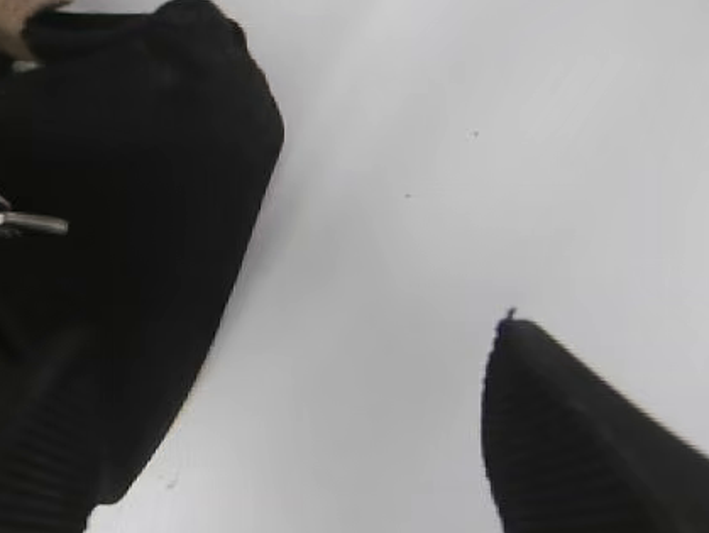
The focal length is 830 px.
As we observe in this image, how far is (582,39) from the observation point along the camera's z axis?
1.133 ft

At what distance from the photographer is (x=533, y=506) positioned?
4.18 inches

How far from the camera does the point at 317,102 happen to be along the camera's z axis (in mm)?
327

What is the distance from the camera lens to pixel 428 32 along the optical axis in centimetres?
33.6

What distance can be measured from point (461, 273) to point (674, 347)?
0.298ft

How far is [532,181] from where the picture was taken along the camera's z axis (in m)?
0.339

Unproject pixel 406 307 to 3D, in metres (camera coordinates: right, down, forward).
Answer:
(0.020, 0.016, 0.329)

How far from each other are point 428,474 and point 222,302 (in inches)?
4.16

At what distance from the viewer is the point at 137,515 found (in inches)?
12.22

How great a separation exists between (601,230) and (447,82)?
0.086 metres

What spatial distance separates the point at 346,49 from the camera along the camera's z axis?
0.330 metres

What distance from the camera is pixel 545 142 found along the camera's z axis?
1.118ft

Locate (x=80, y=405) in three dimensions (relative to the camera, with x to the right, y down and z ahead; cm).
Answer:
(-3.5, 1.8, 10.5)

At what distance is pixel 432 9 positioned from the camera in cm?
33.6

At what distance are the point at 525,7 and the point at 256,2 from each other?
0.363 feet

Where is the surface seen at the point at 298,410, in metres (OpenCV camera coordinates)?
(-0.022, 0.055, 0.321)

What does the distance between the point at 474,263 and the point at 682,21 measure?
13.6cm

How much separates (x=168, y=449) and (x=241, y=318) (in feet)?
0.181
